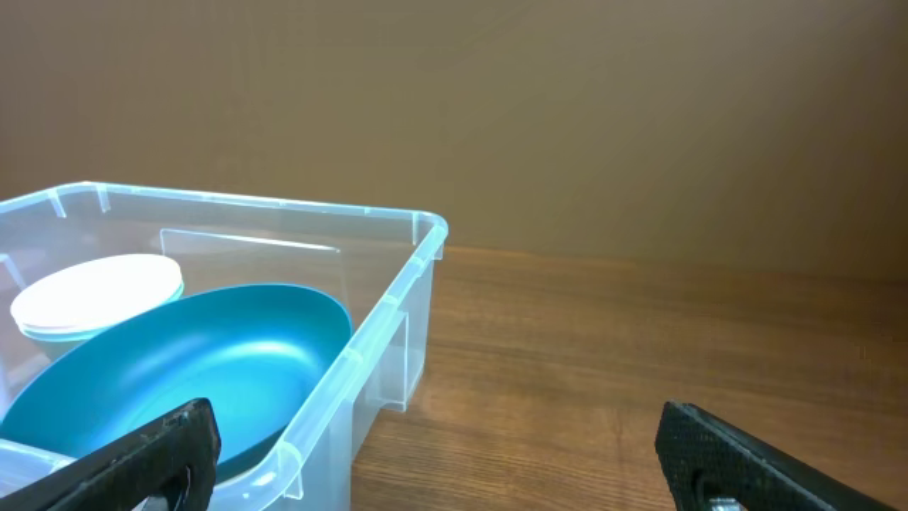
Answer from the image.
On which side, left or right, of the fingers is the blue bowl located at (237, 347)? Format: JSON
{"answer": "left"}

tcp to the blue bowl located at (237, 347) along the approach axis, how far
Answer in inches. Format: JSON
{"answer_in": 9.3}

